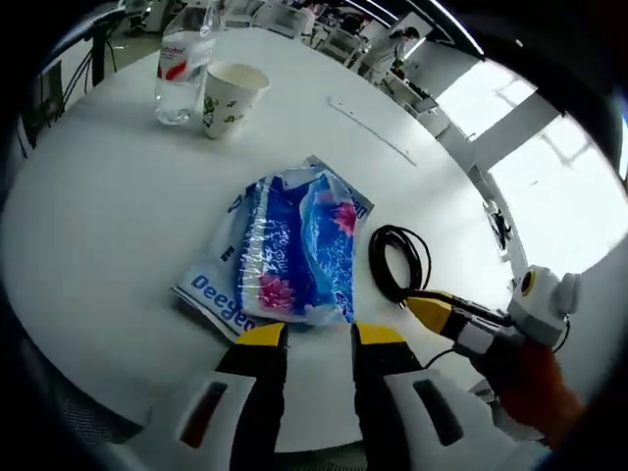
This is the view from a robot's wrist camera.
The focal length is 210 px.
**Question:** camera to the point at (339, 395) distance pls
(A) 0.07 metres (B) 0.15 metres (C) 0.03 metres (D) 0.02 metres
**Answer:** (B)

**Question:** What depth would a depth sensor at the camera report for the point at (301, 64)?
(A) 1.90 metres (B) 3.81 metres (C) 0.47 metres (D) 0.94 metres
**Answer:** (C)

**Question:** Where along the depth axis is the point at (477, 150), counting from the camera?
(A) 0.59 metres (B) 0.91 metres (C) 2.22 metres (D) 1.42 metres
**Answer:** (C)

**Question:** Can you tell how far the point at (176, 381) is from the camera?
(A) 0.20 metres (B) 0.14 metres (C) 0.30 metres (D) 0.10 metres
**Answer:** (D)

